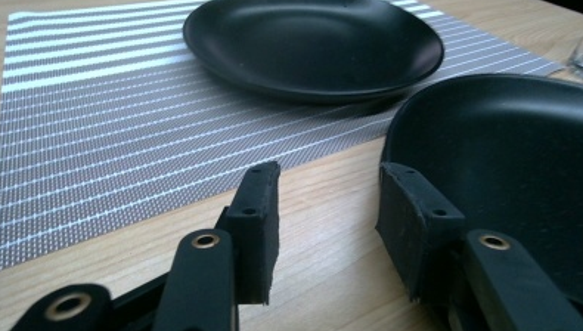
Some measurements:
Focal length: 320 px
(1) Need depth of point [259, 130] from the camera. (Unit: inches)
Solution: 8.2 in.
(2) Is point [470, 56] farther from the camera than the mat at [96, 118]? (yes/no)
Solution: Yes.
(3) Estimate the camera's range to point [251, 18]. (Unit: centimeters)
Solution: 30.9 cm.
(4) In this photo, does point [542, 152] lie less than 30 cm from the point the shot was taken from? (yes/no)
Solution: Yes.
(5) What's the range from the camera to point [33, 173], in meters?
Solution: 0.173 m.
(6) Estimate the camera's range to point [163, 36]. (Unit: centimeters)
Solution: 30.0 cm.
